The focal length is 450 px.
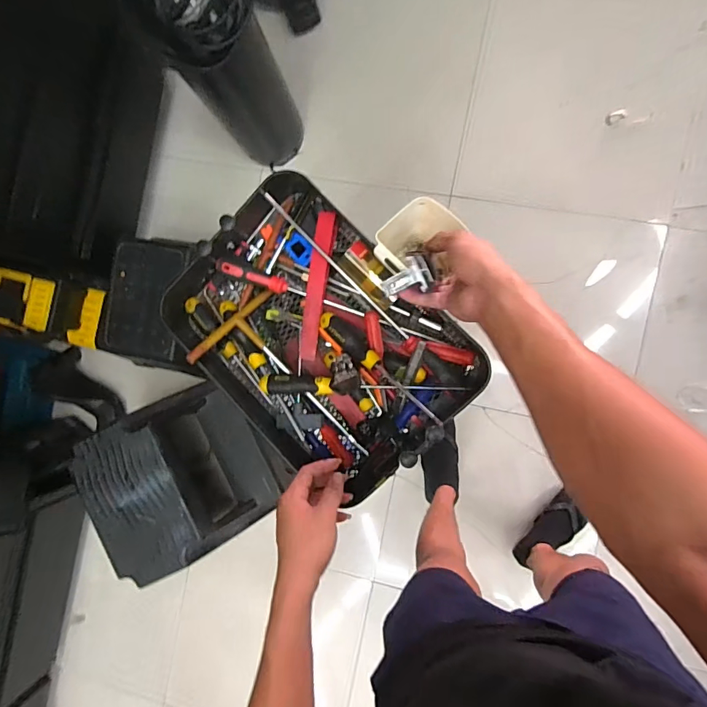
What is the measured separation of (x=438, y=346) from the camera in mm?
642

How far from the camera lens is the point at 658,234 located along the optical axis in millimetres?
1320

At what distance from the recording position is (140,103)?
4.152 feet

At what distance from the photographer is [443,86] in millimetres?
1368

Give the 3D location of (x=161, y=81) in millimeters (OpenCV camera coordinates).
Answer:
(-576, -808, 1310)

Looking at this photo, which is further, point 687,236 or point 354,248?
point 687,236

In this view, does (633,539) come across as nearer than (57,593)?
Yes

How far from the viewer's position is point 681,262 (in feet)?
4.138

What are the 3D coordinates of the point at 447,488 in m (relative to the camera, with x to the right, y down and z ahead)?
(0.248, 0.365, 1.212)

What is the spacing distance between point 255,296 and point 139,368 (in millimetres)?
955

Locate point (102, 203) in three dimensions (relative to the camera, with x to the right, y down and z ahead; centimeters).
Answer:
(-71.3, -42.4, 123.2)

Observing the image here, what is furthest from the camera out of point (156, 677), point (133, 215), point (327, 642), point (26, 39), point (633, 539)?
point (327, 642)

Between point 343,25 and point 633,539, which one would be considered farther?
point 343,25

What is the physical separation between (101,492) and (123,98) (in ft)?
3.454

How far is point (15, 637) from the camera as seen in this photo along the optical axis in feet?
4.277

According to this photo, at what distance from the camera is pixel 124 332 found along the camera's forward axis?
1.230m

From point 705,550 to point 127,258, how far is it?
1.328 metres

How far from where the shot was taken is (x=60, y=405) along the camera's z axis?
1507 mm

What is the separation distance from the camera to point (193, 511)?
3.477ft

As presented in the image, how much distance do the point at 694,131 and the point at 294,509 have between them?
4.955 ft

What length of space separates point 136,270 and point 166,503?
0.631 m

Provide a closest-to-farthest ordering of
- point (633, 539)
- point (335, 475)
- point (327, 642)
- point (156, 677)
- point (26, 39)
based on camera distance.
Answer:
point (633, 539), point (335, 475), point (26, 39), point (156, 677), point (327, 642)

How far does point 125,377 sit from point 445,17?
1515 millimetres
